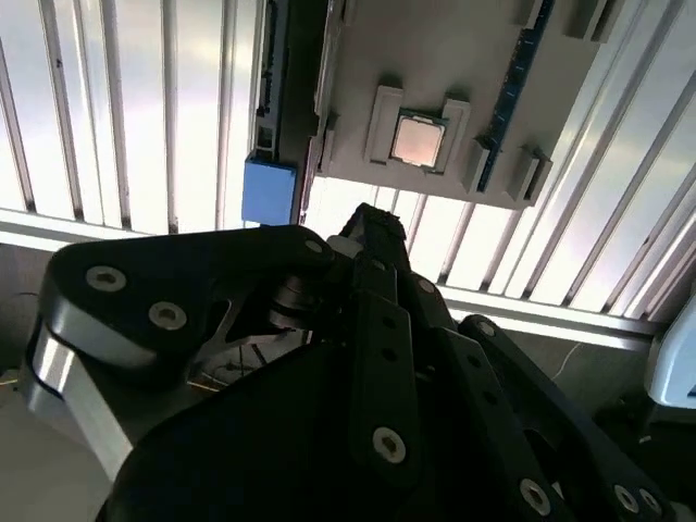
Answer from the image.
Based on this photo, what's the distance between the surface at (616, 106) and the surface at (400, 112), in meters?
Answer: Approximately 0.155 m.
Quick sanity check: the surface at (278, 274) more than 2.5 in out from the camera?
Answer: Yep.
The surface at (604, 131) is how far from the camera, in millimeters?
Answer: Approximately 316 mm.
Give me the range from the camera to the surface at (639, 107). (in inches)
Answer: Approximately 12.0 in.
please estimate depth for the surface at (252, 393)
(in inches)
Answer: Approximately 2.8 in.
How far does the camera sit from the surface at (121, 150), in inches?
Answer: Approximately 13.3 in.
